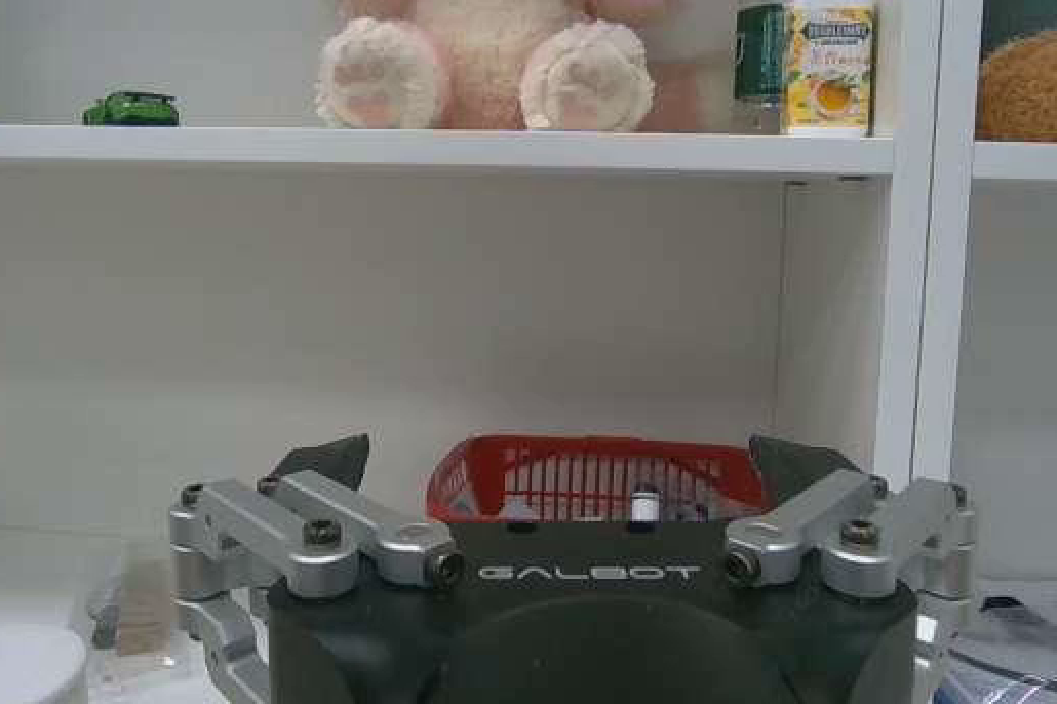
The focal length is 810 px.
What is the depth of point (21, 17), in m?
0.69
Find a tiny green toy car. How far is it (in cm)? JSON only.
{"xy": [124, 107], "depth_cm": 46.4}
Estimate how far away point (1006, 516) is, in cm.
63.9
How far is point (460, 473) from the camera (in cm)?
61.7
